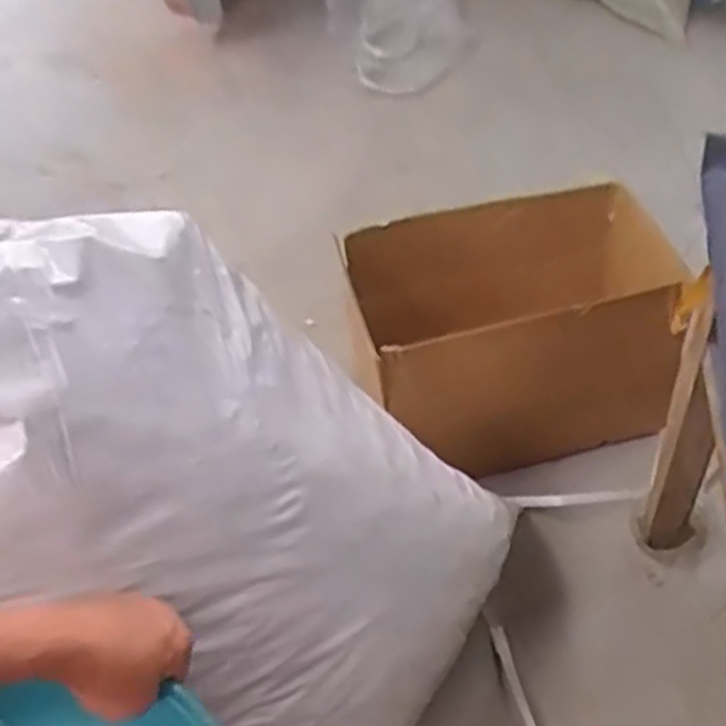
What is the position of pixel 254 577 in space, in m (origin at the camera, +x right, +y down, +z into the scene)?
(-0.075, 0.153, 0.617)

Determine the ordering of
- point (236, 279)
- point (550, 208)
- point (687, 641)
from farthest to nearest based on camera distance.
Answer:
point (550, 208) → point (687, 641) → point (236, 279)

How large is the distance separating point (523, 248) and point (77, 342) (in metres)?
0.698

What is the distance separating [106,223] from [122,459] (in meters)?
0.166

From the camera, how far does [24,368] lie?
0.545 meters

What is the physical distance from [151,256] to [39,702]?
30.2 cm

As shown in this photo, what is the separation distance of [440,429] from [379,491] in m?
0.340

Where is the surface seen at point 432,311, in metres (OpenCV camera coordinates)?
(0.097, -0.065, 1.175)

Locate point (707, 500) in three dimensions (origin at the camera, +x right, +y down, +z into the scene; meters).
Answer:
(0.398, 0.158, 0.943)

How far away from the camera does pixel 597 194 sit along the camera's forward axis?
1.124 meters

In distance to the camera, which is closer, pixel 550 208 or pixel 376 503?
pixel 376 503

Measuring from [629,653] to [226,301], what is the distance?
0.581 m

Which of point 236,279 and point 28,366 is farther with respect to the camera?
point 236,279

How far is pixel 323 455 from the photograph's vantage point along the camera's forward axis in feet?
2.201

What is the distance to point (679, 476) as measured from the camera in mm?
877

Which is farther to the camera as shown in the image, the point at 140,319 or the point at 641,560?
the point at 641,560

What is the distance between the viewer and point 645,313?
93.7 cm

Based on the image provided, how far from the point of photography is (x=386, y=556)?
0.687 m

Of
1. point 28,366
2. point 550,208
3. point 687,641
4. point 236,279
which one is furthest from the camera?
point 550,208

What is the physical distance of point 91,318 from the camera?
0.577m

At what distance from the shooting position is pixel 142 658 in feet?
1.654

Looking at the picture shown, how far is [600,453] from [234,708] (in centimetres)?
61.9

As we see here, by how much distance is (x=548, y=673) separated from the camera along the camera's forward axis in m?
0.895
